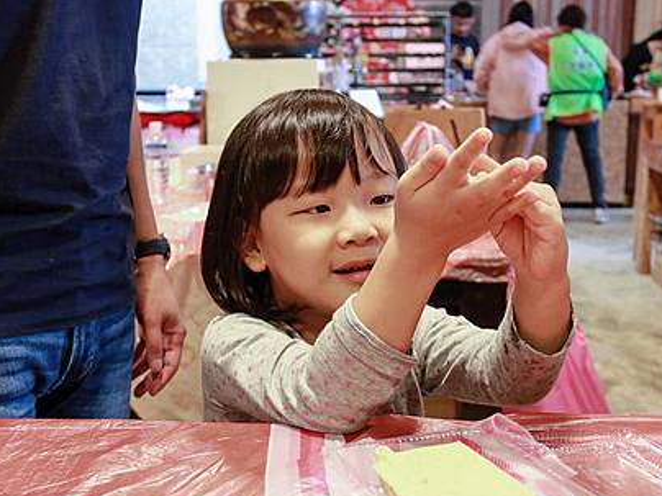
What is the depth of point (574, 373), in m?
2.320
